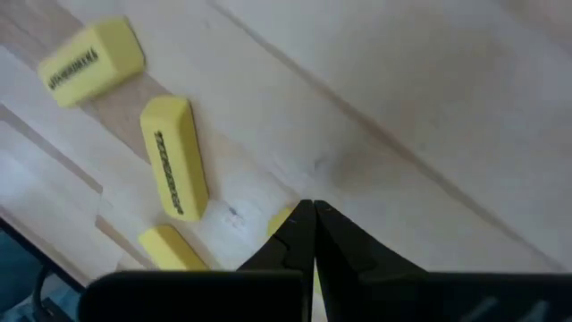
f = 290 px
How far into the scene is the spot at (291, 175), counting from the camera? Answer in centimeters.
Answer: 12.1 cm
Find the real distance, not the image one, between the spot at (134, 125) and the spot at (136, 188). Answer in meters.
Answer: 0.041 m
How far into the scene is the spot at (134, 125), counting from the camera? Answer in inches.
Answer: 5.7 in
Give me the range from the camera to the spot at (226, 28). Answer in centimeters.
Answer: 10.5 cm
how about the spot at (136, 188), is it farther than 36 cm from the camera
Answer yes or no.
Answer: No
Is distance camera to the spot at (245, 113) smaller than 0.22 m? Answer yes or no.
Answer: Yes
